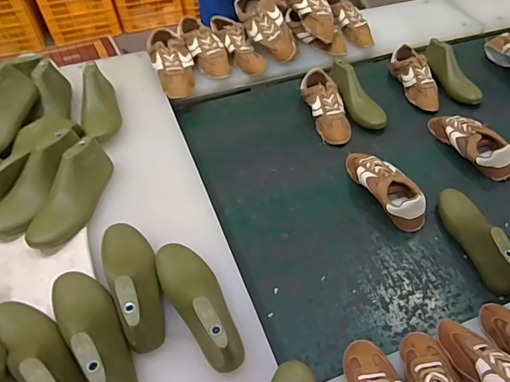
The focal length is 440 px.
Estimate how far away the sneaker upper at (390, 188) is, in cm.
94.7
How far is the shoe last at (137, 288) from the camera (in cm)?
72.0
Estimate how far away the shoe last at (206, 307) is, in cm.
69.7
